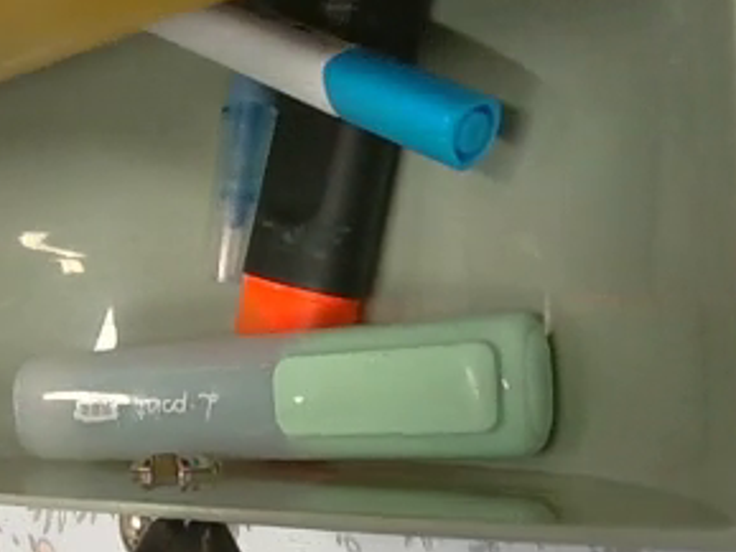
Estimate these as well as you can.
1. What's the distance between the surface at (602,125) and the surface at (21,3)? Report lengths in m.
0.096 metres.
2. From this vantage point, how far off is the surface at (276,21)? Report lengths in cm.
18.5 centimetres.
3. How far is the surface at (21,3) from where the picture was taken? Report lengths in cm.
14.4 centimetres.
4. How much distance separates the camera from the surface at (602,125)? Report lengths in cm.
17.9 centimetres.
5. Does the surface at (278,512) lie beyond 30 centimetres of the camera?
No.
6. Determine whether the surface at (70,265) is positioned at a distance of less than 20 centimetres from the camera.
No.
